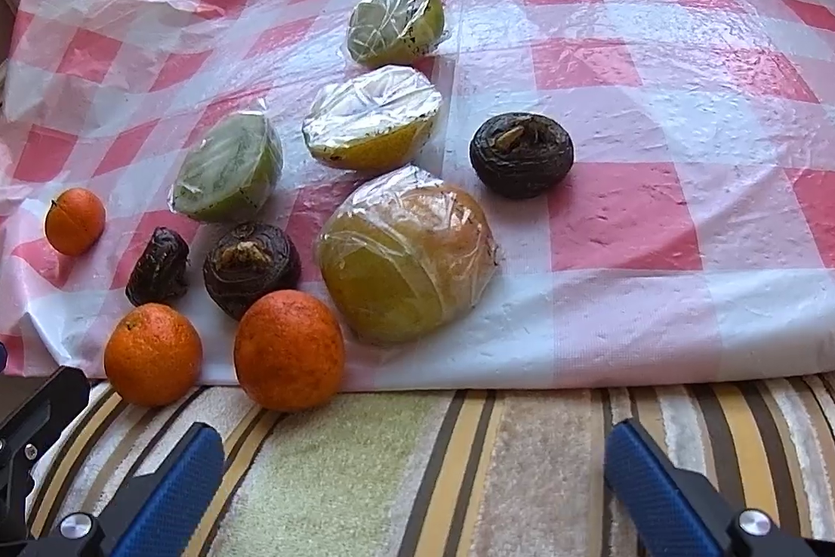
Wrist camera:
**What's the minimum gripper opening that fits around the plastic-wrapped green fruit at (408, 254)?**
Approx. 2 inches.

**Can you tell how far the plastic-wrapped green fruit at (408, 254) is from the camera?**
Approx. 6 inches.

**Please tell me the depth of the small orange at (290, 357) as seen from the camera.**
Approx. 5 inches.

